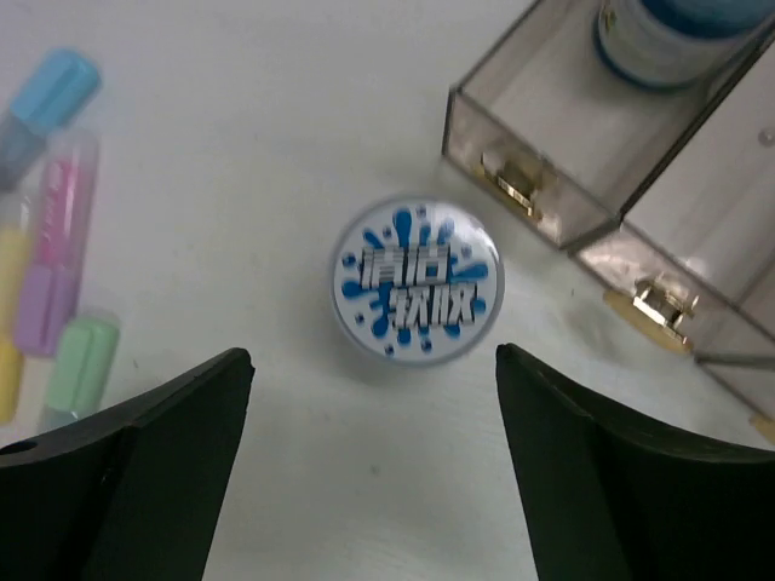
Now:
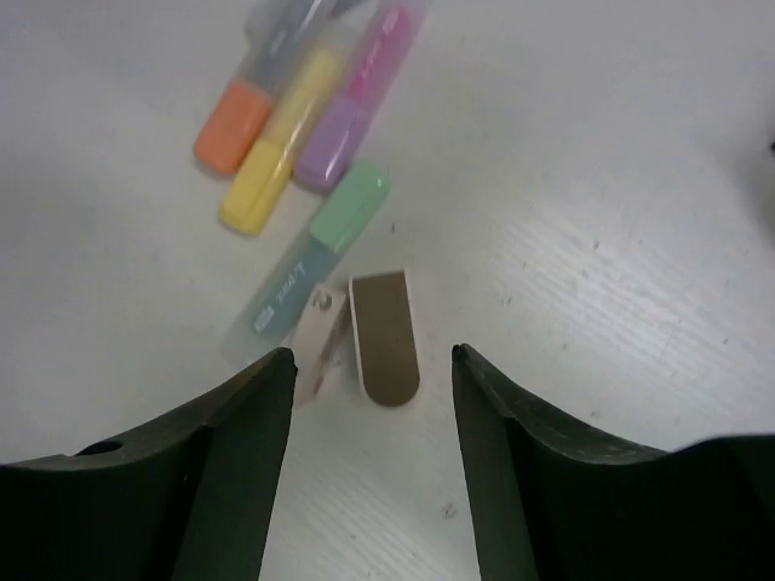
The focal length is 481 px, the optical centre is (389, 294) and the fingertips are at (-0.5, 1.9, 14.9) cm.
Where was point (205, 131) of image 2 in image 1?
out of view
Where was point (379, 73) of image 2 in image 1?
[63, 229]
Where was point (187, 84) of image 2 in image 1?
out of view
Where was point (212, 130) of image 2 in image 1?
out of view
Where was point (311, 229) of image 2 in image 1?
[48, 398]
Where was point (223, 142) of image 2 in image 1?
out of view
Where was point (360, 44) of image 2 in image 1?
[34, 209]
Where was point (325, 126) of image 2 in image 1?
[23, 298]
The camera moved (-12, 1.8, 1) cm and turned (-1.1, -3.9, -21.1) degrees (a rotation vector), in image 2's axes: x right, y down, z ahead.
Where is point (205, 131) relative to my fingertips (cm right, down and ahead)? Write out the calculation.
In image 1: out of view, so can't triangulate
Depth ≈ 23.8 cm
Right of the camera ≈ -9.2 cm
Down from the camera ≈ -8.2 cm
Offset = (right, down, depth) - fingertips = (-9.2, -8.2, 23.8) - (-0.5, 1.9, 14.9) = (-8.7, -10.1, 8.9) cm
Between the fingers? no
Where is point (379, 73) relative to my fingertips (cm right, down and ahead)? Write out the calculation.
In image 1: (63, 229)
Lens distortion: small
With the camera's turn undone = (63, 229) rotated by (1.1, 3.9, 21.1) degrees = (151, 119)
Disparity in x = 151 - 379 = -228 px
Pixels from centre = 151 - 389 = -238 px
Depth = (focal length · move right - pixels from centre · move ahead) / disparity = (481 · (-12) - (-238) · 1) / (-228) = (-5772 - (-238)) / (-228) = -5534 / (-228) = 24.3 cm
Right of the camera = (x - centre x) · depth / focal length = (379 - 389) · 24.3 / 481 = -0.5 cm
Down from the camera = (y - centre y) · depth / focal length = (73 - 294) · 24.3 / 481 = -11.2 cm
Offset = (right, down, depth) - fingertips = (-0.5, -11.2, 24.3) - (-0.5, 1.9, 14.9) = (0.0, -13.1, 9.4) cm
Between the fingers? no
